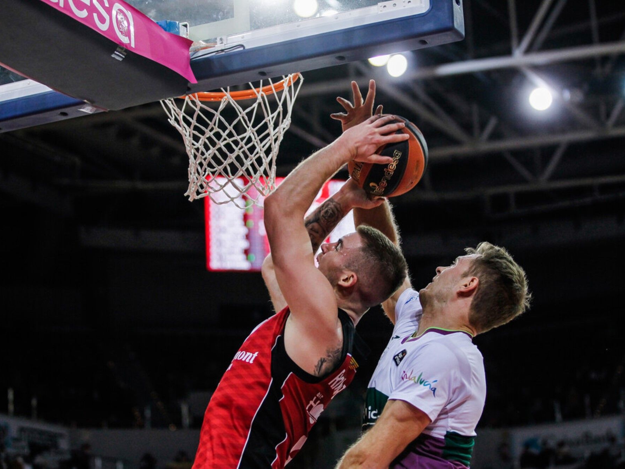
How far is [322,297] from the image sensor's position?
259 centimetres

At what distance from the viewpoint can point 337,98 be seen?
2.84 m

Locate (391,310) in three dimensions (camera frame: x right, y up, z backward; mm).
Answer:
(351, -339, -3540)

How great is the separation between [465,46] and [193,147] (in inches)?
288

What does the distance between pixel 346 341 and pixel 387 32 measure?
106 centimetres

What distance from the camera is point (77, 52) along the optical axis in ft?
8.61

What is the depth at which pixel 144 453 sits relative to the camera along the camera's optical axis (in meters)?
12.9

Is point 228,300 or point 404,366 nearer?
point 404,366

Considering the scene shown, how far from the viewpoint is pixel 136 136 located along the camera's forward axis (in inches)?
525

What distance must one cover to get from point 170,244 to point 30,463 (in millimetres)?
6082

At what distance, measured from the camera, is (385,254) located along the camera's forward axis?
2922 mm

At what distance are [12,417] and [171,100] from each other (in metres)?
9.14

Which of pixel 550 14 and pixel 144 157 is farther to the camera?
pixel 144 157

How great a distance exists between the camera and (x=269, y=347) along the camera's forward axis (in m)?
2.77

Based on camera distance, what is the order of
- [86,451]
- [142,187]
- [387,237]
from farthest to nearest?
[142,187] > [86,451] > [387,237]

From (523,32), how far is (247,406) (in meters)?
9.83

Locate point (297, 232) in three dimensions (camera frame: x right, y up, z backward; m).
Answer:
(-0.05, 0.01, -2.66)

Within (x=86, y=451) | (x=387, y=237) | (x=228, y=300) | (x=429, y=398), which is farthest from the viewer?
(x=228, y=300)

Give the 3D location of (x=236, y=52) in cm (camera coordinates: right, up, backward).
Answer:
(-28, 66, -291)

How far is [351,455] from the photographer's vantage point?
7.98 ft

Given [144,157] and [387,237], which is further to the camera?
[144,157]

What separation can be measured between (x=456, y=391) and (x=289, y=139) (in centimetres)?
1171

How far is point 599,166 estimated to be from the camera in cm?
1474
